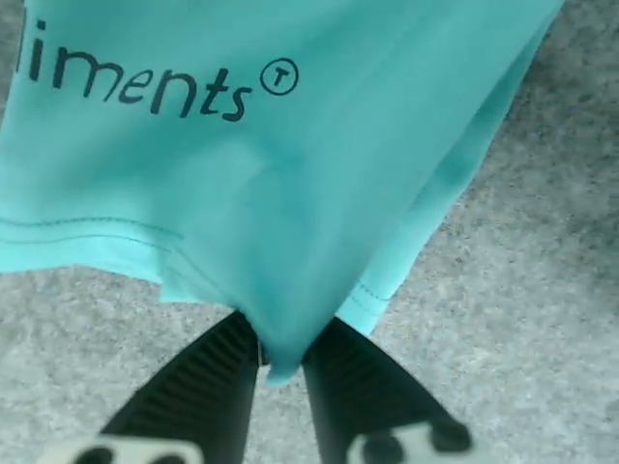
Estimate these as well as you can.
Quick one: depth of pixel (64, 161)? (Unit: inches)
about 5.3 in
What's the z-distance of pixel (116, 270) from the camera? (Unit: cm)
about 15.8 cm
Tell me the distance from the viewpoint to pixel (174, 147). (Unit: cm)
about 13.9 cm
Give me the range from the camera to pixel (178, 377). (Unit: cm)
about 9.4 cm
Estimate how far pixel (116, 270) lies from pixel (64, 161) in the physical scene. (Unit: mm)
about 43 mm
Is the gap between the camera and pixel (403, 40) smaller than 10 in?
yes
